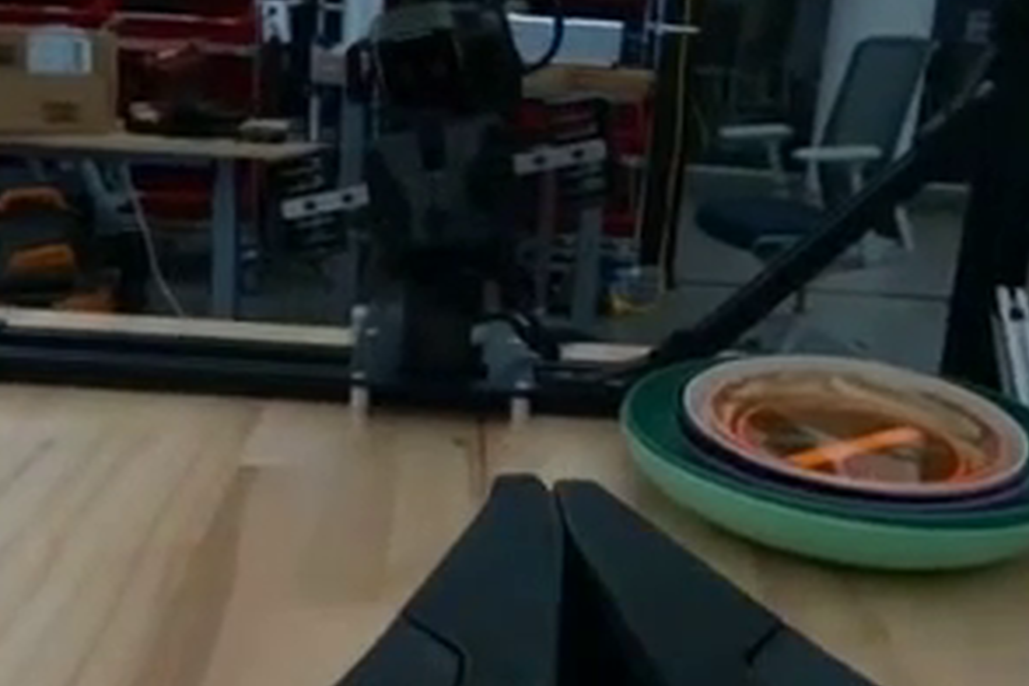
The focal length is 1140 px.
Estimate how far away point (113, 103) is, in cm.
318.9
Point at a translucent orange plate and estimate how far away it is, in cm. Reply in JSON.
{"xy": [852, 425], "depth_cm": 68.0}
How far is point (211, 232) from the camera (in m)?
3.675
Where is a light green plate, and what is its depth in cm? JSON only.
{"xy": [866, 540], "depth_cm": 55.2}
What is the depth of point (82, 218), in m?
3.294
